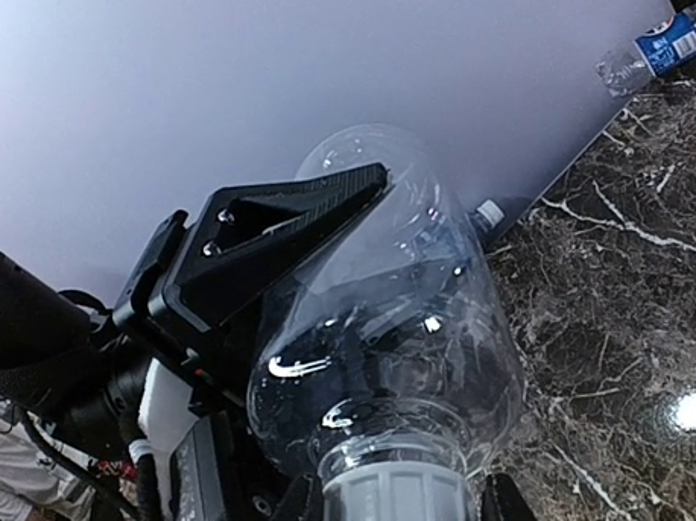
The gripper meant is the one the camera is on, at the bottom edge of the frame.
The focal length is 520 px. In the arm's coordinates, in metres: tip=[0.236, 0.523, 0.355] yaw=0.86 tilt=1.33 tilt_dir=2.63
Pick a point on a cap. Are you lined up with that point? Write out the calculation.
Cap: pixel (394, 509)
Where the gripper would land, going straight down: (404, 498)
Error right in the image ≈ 0.008 m
Error up in the image ≈ -0.008 m
Image right, in the arm's axes = (cos(yaw), sin(yaw)) = (cos(0.86), sin(0.86)) = (0.652, 0.758)
Image up, in the arm's axes = (-sin(yaw), cos(yaw)) = (-0.758, 0.652)
Move = error right × image right + error up × image up = 0.008 × (0.652, 0.758) + (-0.008) × (-0.758, 0.652) = (0.011, 0.001) m
Target = tip + move = (0.236, 0.523) + (0.011, 0.001) = (0.247, 0.524) m
Distance to move = √(0.011² + 0.001²) = 0.011 m
Lined up (within 0.02 m)? 0.011 < 0.02, so yes
